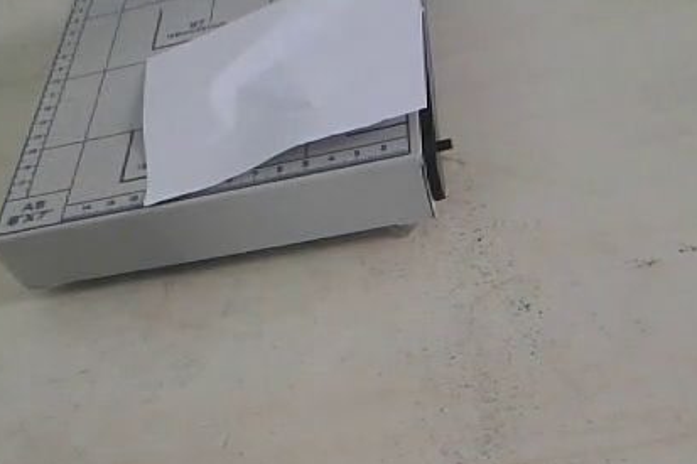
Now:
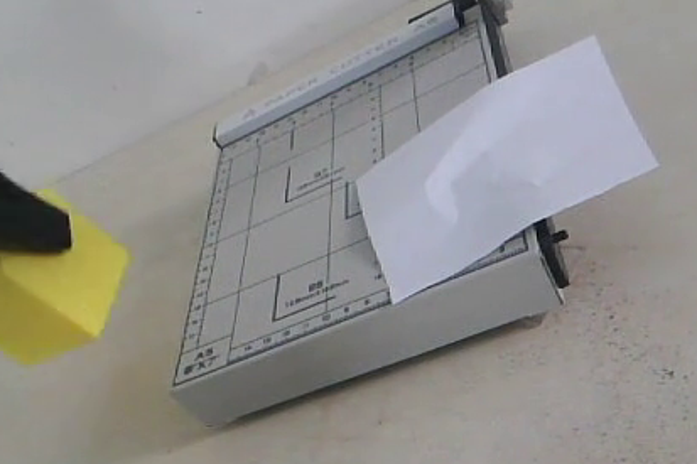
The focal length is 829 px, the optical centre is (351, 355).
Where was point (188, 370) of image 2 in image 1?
[12, 221]
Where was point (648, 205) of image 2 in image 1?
[534, 129]
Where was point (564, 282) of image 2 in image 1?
[440, 195]
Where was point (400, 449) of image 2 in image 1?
[242, 344]
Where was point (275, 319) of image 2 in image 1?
[123, 180]
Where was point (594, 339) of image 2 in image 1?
[459, 260]
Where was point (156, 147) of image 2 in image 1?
out of view
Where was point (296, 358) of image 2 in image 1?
[140, 228]
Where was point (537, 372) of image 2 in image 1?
[396, 284]
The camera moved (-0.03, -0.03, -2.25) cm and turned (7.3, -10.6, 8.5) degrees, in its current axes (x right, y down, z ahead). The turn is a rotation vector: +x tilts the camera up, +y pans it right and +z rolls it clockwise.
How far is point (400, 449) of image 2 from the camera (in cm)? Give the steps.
In image 1: (242, 344)
Lens distortion: small
With the camera's turn undone = (242, 344) rotated by (-7.3, 10.6, -8.5) degrees = (403, 455)
Shift in y = 455 - 449 = 6 px, too small to triangulate
Depth by eye ~ 34.4 cm
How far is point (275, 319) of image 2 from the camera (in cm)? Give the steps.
In image 1: (123, 180)
Lens distortion: small
With the camera's turn undone = (123, 180) rotated by (-7.3, 10.6, -8.5) degrees = (269, 315)
Shift in x = 269 - 275 = -6 px, too small to triangulate
Depth by eye ~ 37.8 cm
